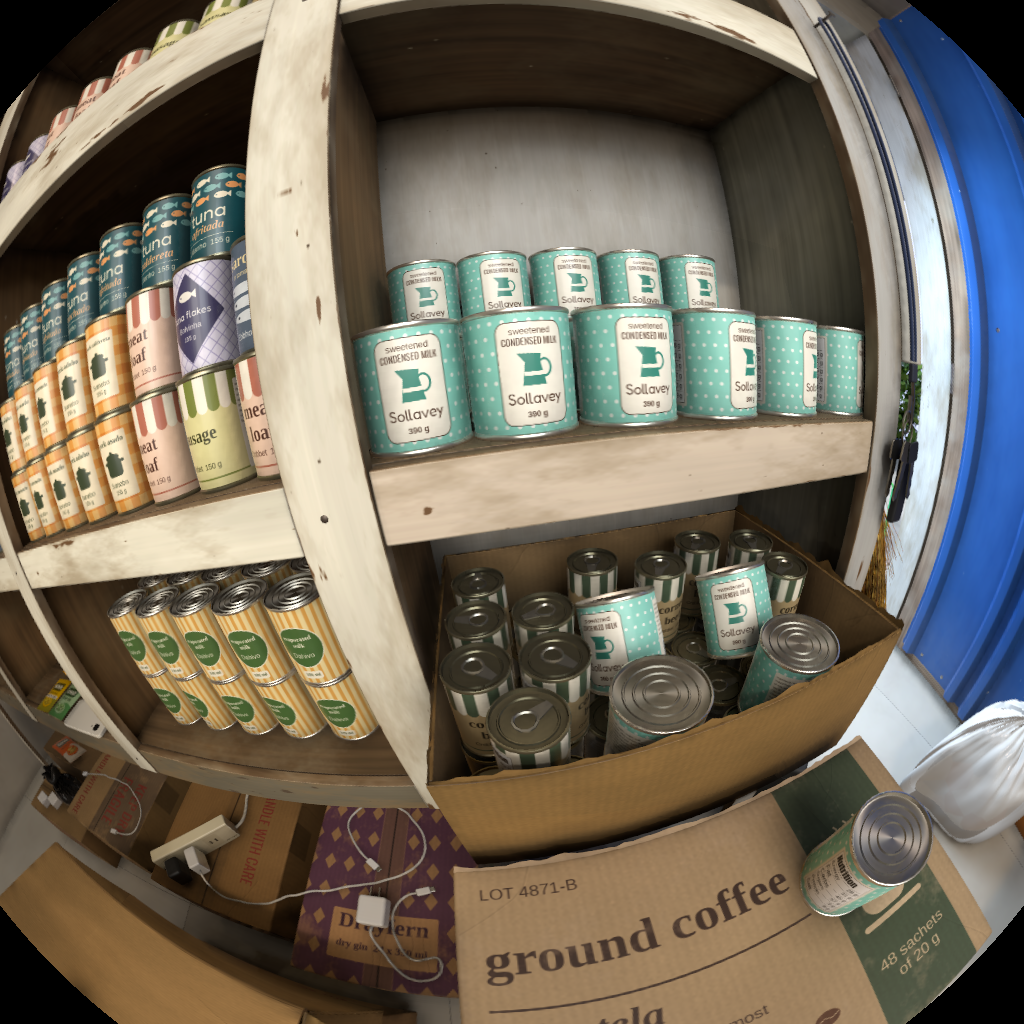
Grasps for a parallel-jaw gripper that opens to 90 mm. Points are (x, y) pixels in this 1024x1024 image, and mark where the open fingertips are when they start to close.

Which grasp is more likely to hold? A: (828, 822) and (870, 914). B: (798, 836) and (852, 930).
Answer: A

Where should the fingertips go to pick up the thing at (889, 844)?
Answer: [[845, 810], [892, 900]]

